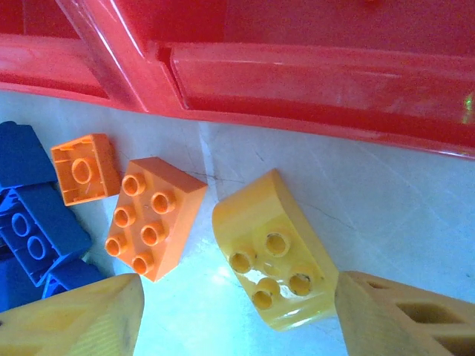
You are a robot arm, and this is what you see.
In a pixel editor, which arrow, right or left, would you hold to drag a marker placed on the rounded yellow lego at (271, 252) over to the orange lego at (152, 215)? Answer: Left.
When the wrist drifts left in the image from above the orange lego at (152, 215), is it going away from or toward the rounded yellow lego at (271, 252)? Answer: Away from.
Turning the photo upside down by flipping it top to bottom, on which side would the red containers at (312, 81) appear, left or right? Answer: Right.
